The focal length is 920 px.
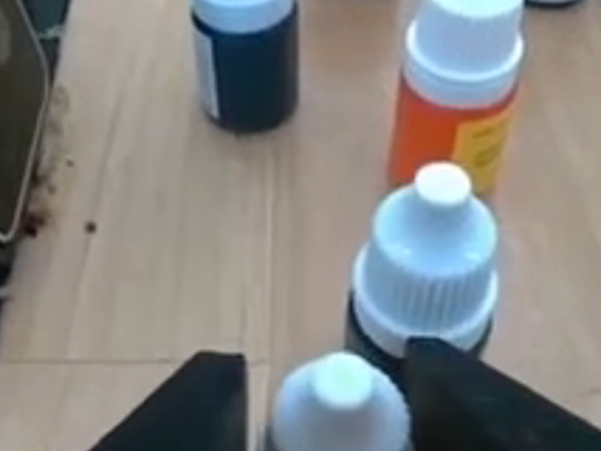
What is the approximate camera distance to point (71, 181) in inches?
6.53

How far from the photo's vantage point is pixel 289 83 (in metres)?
0.168

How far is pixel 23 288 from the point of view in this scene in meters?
0.152

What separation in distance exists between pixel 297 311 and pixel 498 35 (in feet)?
0.173

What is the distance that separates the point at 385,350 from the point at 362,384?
2.1 cm

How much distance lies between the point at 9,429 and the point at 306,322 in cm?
4.9

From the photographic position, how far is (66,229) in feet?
0.522

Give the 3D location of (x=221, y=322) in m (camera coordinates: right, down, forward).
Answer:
(-0.013, 0.016, 0.148)

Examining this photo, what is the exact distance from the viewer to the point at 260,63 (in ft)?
0.525

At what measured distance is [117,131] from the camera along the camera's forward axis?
0.174 metres

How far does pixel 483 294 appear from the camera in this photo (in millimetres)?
110

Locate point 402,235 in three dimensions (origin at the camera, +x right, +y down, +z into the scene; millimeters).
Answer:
(11, 1, 106)

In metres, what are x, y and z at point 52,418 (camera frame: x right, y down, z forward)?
(-0.038, 0.030, 0.138)

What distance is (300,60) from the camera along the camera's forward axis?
186mm

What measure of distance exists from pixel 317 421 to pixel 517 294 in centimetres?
6.7

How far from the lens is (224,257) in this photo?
0.156 metres

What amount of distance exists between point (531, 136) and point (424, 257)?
0.251 ft

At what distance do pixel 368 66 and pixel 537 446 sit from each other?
119 mm

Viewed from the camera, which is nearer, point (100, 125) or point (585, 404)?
point (585, 404)
